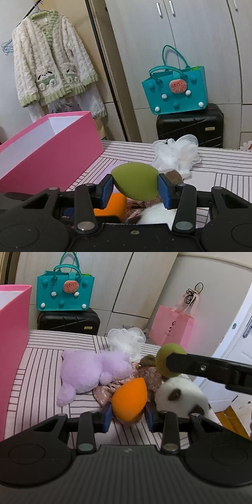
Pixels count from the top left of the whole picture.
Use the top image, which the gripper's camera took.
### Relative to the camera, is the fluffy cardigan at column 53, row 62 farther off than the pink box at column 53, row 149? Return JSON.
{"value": true}

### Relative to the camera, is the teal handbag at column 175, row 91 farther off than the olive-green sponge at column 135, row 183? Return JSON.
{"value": true}

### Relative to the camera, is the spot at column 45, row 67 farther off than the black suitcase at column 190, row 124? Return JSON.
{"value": true}

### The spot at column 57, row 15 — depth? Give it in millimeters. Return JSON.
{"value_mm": 927}

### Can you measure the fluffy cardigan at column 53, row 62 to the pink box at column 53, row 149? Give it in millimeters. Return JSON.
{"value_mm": 872}

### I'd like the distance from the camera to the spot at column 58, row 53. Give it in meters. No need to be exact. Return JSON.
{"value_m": 0.98}

